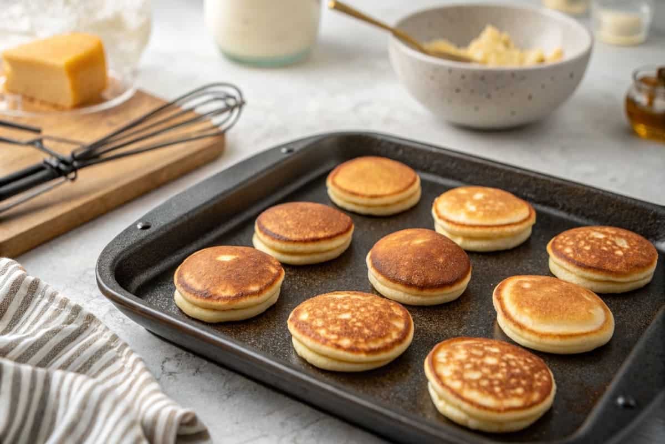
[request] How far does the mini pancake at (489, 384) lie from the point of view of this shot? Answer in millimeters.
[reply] The mini pancake at (489, 384) sits 573 mm from the camera.
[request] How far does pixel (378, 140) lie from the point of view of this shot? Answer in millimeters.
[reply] Pixel (378, 140) sits 824 mm from the camera.
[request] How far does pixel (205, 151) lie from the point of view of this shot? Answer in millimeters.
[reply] Pixel (205, 151) sits 848 mm from the camera.
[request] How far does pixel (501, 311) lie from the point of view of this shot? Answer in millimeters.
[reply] Pixel (501, 311) sits 641 mm from the camera.
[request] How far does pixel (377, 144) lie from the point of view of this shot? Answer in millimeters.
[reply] Pixel (377, 144) sits 826 mm from the camera.
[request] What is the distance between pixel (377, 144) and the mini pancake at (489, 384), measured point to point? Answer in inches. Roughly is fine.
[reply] The segment joining pixel (377, 144) and the mini pancake at (489, 384) has a length of 11 in.
